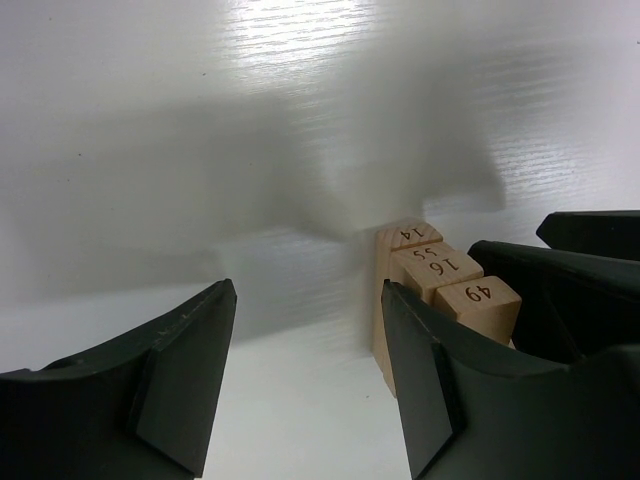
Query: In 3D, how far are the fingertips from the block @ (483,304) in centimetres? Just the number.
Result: 6.3
